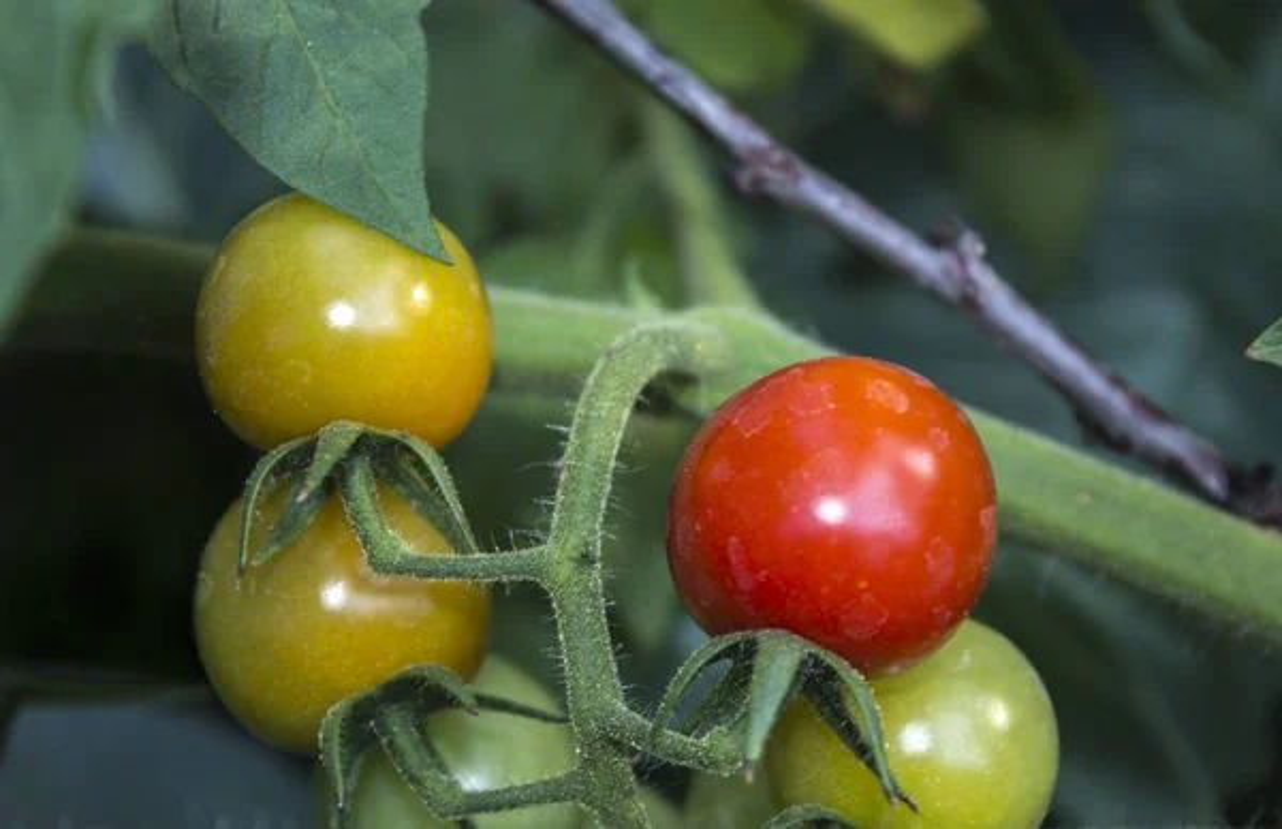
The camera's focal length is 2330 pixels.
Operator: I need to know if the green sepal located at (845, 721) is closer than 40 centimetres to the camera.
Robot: yes
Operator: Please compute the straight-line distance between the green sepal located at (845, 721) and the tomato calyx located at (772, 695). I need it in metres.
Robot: about 0.011 metres
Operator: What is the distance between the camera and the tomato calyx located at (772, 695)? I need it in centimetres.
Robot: about 18.4 centimetres
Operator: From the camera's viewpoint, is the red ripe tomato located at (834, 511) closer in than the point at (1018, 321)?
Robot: yes
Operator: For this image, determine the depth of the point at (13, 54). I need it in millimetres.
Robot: about 183 millimetres
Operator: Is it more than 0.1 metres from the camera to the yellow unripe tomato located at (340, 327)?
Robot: yes
